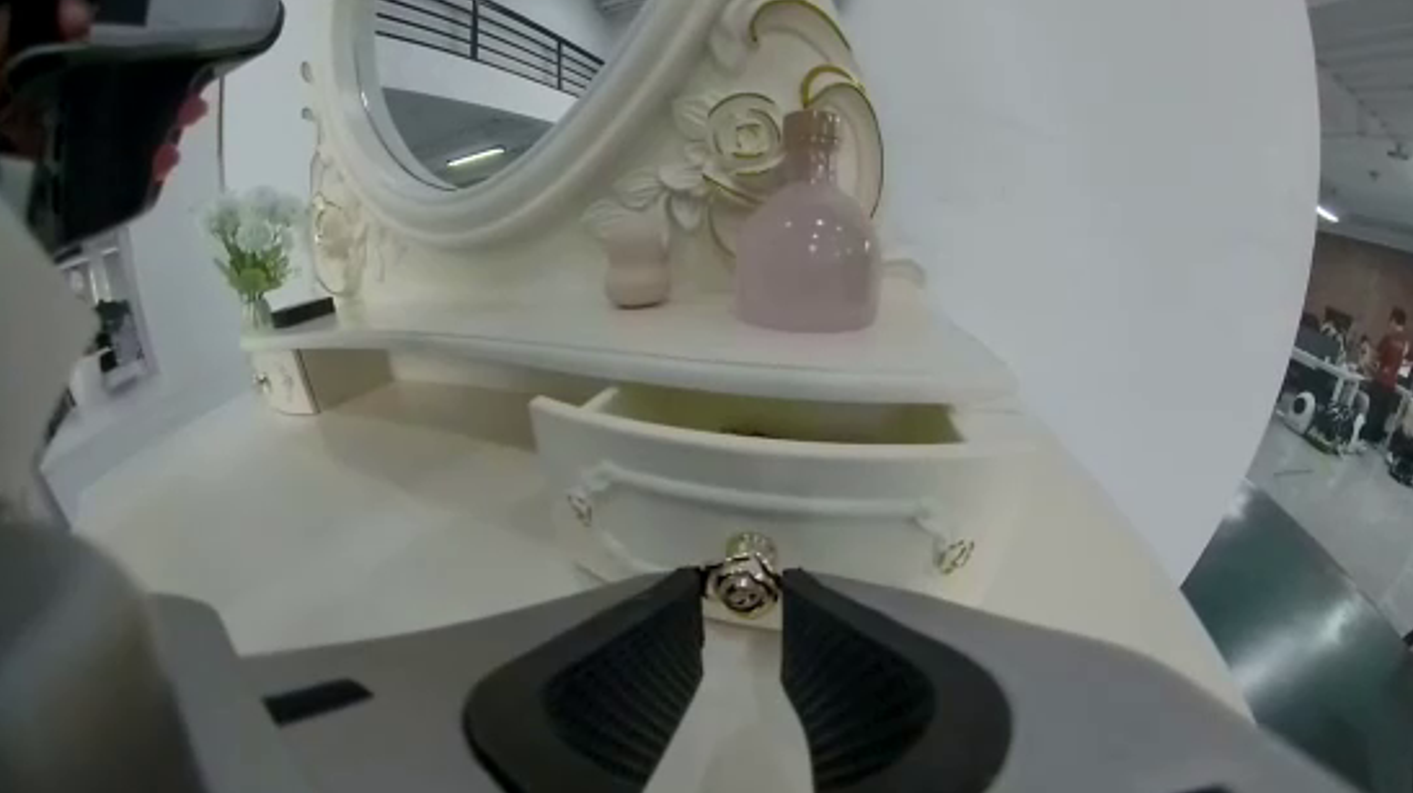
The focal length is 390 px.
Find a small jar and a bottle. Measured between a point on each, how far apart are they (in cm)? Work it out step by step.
Small jar: at (639, 267), depth: about 22.2 cm
Bottle: at (804, 249), depth: about 17.3 cm
Difference across the image: about 9.1 cm
Depth difference = 22.2 - 17.3 = 4.9 cm
Distance = sqrt(difference across the image^2 + depth difference^2) = sqrt(9.1^2 + 4.9^2) = 10.3 cm
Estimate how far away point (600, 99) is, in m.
0.216
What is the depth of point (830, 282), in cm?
17.4
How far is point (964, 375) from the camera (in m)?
0.131
